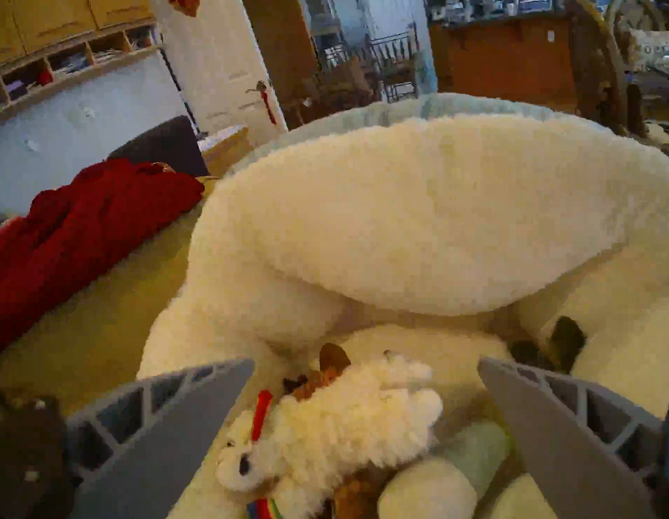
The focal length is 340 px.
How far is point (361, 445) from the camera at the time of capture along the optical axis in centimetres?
20.2

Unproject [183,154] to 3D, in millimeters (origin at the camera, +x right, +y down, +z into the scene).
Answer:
(-648, -450, 1447)

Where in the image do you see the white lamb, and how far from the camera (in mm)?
(341,426), 210 mm

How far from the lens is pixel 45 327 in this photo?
1.594 feet

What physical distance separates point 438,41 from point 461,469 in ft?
15.445

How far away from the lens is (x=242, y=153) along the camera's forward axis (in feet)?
7.354

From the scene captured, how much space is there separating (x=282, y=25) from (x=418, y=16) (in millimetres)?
2396

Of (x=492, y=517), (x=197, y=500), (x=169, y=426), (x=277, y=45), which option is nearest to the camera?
(x=169, y=426)

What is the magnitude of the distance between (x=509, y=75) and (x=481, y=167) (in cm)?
399.1

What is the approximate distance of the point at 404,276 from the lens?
276 mm

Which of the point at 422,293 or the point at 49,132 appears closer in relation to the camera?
the point at 422,293

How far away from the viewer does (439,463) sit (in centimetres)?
20.4

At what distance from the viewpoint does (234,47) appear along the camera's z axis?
216.1cm

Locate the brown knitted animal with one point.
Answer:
(355,505)

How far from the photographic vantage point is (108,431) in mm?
68

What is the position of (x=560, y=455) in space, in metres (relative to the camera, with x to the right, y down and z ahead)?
(0.052, 0.046, 0.068)

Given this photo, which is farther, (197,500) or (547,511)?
(197,500)

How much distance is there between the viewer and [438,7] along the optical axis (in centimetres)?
421.9

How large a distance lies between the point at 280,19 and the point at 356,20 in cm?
145.2
